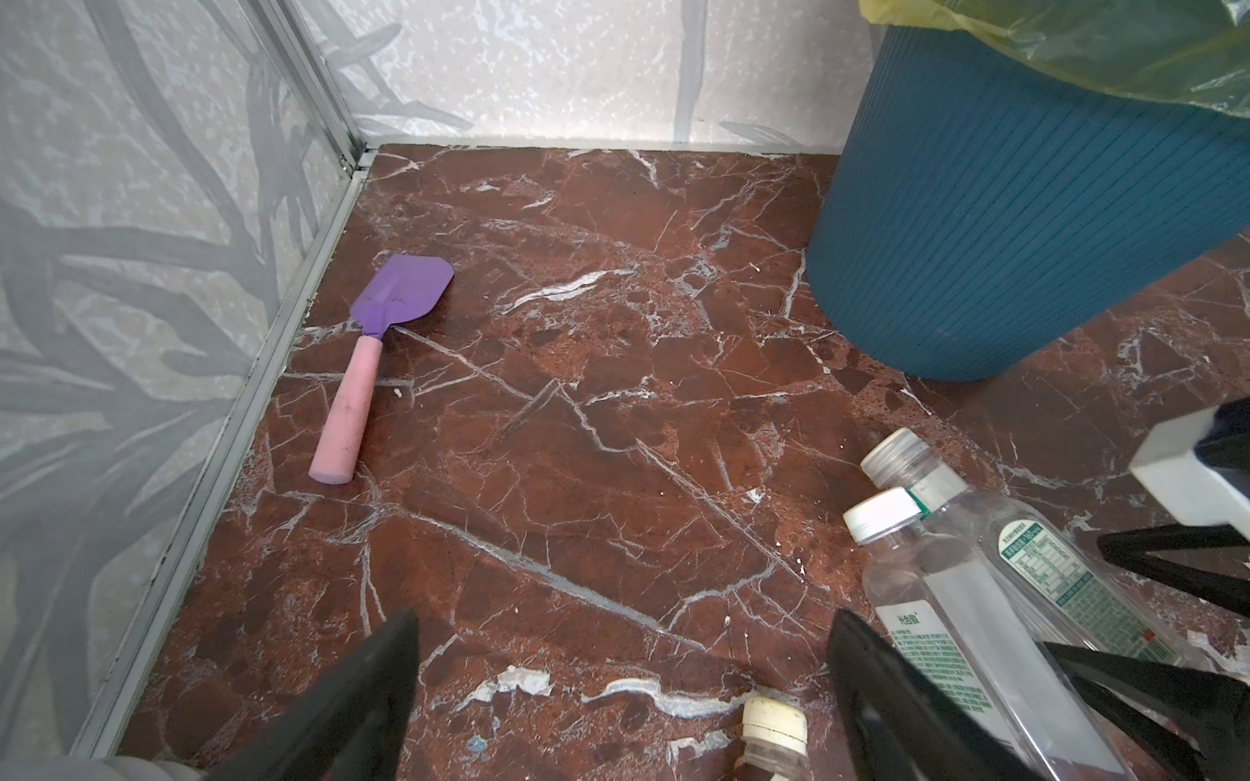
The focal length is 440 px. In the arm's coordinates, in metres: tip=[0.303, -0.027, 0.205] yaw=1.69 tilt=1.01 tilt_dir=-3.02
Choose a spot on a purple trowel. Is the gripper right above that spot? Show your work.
Purple trowel: at (405, 288)
Spot straight below the gripper: (616, 660)
Error right in the picture ≈ -0.177 m
Error up in the picture ≈ 0.254 m
Picture right, in the arm's axes = (cos(yaw), sin(yaw)) = (cos(1.69), sin(1.69)) = (-0.119, 0.993)
Picture up, in the arm's axes = (-sin(yaw), cos(yaw)) = (-0.993, -0.119)
Move = error right × picture right + error up × picture up = -0.177 × (-0.119, 0.993) + 0.254 × (-0.993, -0.119) = (-0.231, -0.206) m
Goal = tip + move = (0.303, -0.027) + (-0.231, -0.206) = (0.072, -0.233) m
Distance to move = √((-0.231)² + (-0.206)²) = 0.310 m
Lined up (within 0.02 m)? 0.310 ≥ 0.02, so no
